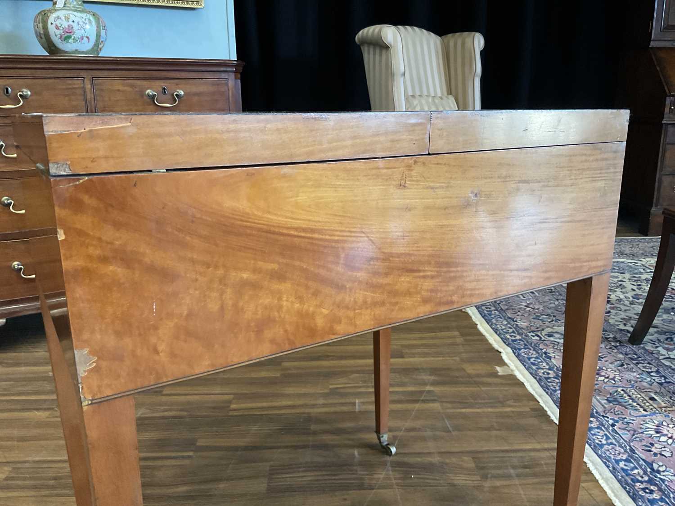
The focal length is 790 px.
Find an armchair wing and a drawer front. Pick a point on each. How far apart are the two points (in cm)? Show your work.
Armchair wing: pixel (383, 66), depth ≈ 382.0 cm
Drawer front: pixel (165, 95), depth ≈ 322.1 cm
Gap in the image plane ≈ 96.3 cm
Depth gap = 382.0 - 322.1 = 59.9 cm
Straight-line distance = √(gap in the image plane² + depth gap²) = √(96.3² + 59.9²) = 113.4 cm
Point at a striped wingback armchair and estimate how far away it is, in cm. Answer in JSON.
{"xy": [421, 69], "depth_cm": 413.1}
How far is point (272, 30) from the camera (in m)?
4.302
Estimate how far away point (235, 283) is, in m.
1.727
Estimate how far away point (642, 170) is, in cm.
483.9
